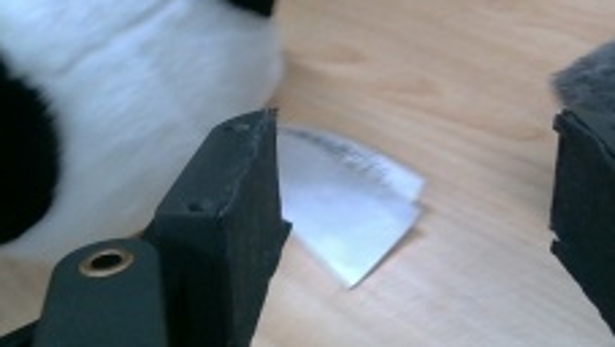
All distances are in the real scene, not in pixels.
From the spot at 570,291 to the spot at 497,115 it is 7.2cm.
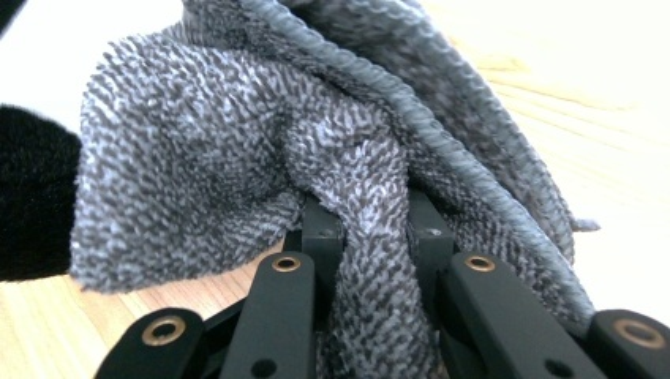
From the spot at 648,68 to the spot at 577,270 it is 9.4cm.
